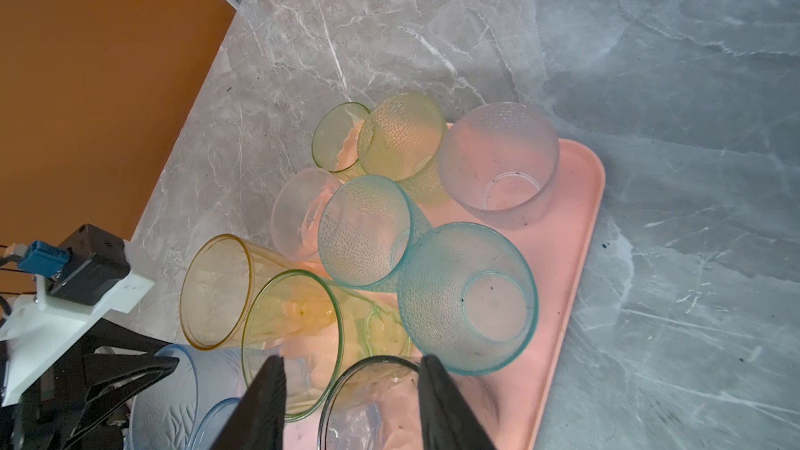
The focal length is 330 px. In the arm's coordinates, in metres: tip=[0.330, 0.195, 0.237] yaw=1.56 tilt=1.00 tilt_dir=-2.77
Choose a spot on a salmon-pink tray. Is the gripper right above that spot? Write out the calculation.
Salmon-pink tray: pixel (551, 244)
Going straight down, the gripper lands at: (458, 363)
Gap right in the picture ≈ 0.057 m
Gap up in the picture ≈ 0.082 m
Picture right, in the arm's axes = (cos(yaw), sin(yaw)) = (cos(1.56), sin(1.56)) = (0.011, 1.000)
Picture up, in the arm's axes = (-sin(yaw), cos(yaw)) = (-1.000, 0.011)
Move = gap right × picture right + gap up × picture up = 0.057 × (0.011, 1.000) + 0.082 × (-1.000, 0.011) = (-0.081, 0.058) m
Target = tip + move = (0.330, 0.195) + (-0.081, 0.058) = (0.249, 0.253) m
Distance to move = √((-0.081)² + 0.058²) = 0.100 m
Lined up (within 0.02 m)? 0.100 ≥ 0.02, so no
